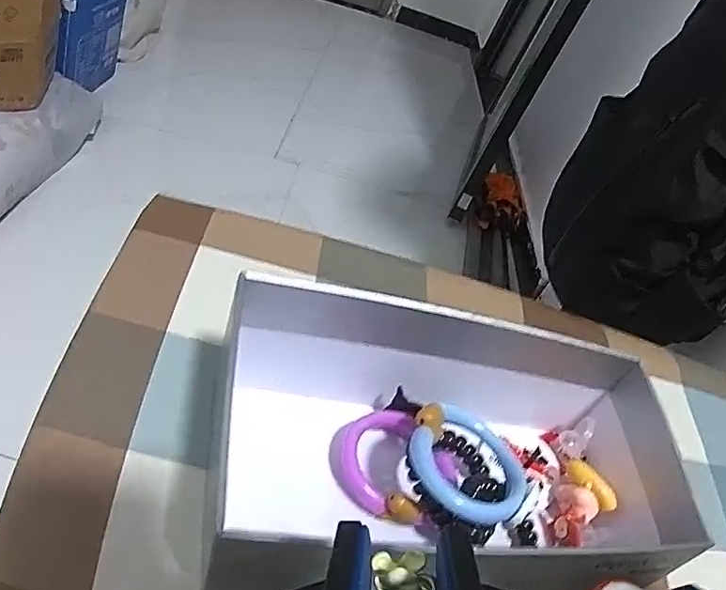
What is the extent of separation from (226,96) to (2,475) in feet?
3.393

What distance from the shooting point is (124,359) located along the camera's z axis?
0.228 metres

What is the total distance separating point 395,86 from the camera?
1.692m

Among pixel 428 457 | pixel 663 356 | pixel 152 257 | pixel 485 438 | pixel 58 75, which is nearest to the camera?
pixel 428 457

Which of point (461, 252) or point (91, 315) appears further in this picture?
point (461, 252)

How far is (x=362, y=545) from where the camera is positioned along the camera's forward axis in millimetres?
103

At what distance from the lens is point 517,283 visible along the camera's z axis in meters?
1.077

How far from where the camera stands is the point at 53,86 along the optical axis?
93.6 cm

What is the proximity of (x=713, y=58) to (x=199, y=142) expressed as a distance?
3.155ft

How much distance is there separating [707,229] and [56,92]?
41.23 inches

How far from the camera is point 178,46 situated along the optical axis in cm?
147.6

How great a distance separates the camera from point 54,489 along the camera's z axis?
17.7 centimetres

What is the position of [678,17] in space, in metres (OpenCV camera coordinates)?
(0.516, -0.502, 0.803)

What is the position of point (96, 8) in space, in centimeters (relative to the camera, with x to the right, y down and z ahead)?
(-54.4, -61.1, 100.0)

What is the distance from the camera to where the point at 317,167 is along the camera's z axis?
3.964 feet

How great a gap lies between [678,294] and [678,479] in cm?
35.5

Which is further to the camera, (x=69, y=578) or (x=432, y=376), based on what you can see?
(x=432, y=376)

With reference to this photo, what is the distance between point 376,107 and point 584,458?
4.614 ft

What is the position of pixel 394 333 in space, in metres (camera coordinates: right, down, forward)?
(0.012, 0.015, 0.222)

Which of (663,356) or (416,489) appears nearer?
(416,489)

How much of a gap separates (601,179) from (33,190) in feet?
2.892

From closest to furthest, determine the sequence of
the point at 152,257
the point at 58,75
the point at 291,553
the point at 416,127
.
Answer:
the point at 291,553
the point at 152,257
the point at 58,75
the point at 416,127

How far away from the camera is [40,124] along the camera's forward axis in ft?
2.813
